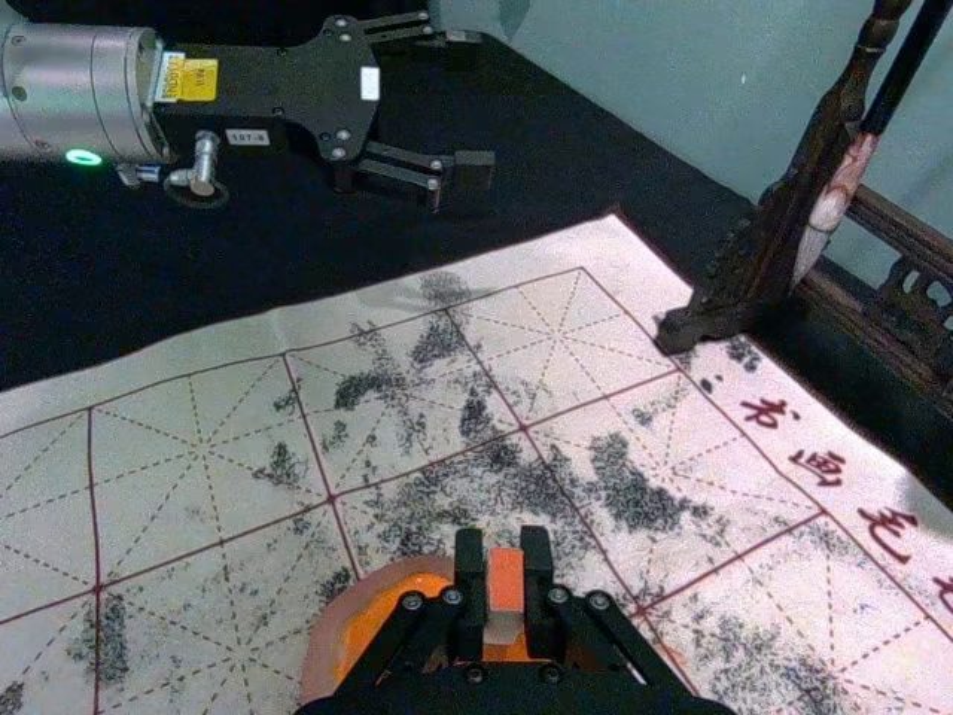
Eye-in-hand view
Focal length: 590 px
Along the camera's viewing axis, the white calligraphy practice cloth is 26 cm out.
